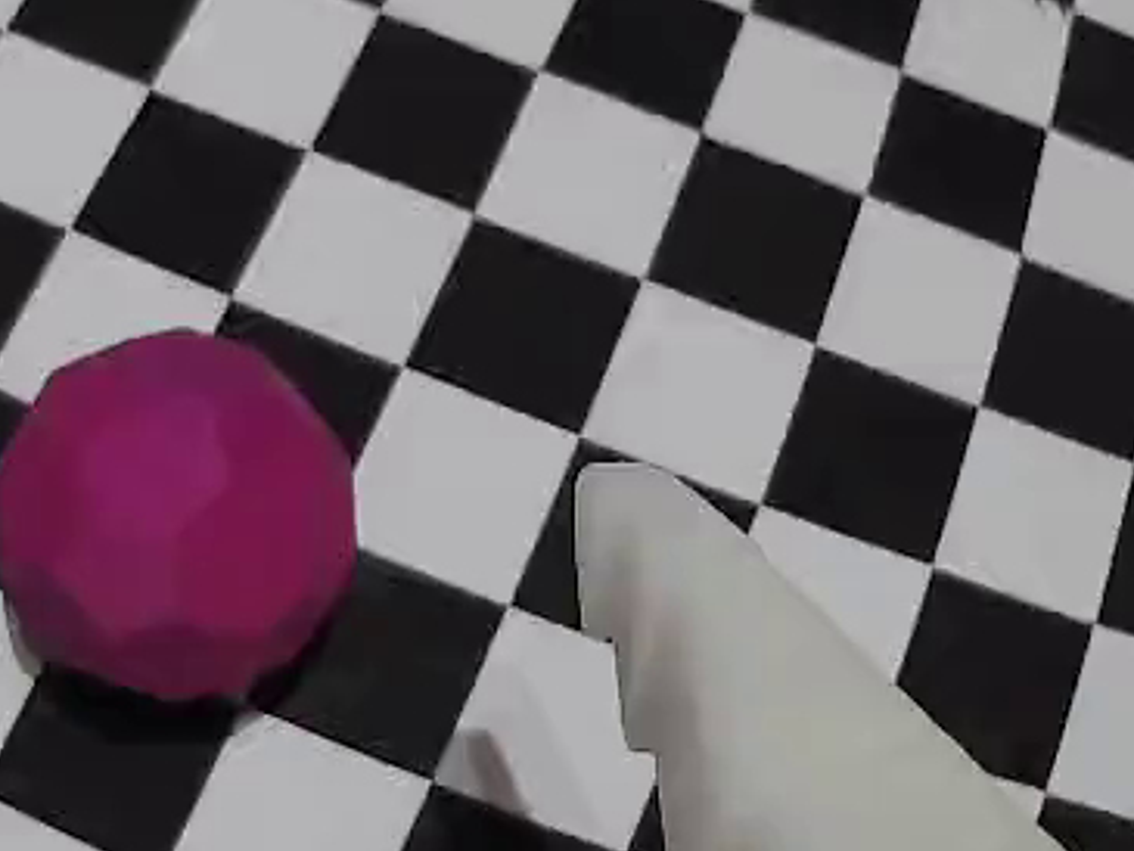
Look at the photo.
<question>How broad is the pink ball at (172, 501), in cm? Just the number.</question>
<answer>3.1</answer>
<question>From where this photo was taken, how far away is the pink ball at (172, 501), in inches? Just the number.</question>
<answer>5.4</answer>
